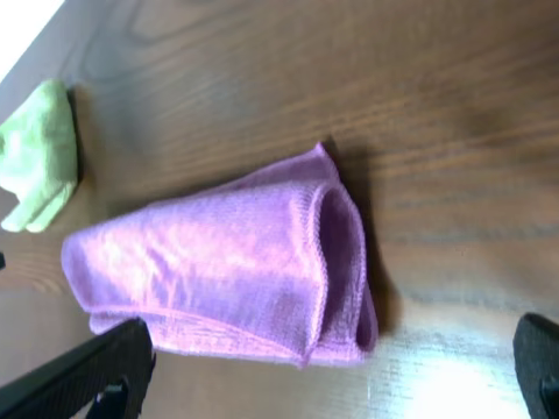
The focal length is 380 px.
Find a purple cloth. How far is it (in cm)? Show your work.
Location: (232, 262)
Edges: (194, 195), (252, 358)
Size in pixels = √((252 − 194)² + (358 − 195)²) = 173 px
Actual size ≈ 10.3 cm
Depth = focal length × actual size ÷ size in pixels = 380 × 10.3 ÷ 173 = 22.6 cm
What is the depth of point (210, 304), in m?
0.225
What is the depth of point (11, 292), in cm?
61.0
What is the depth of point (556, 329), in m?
0.081
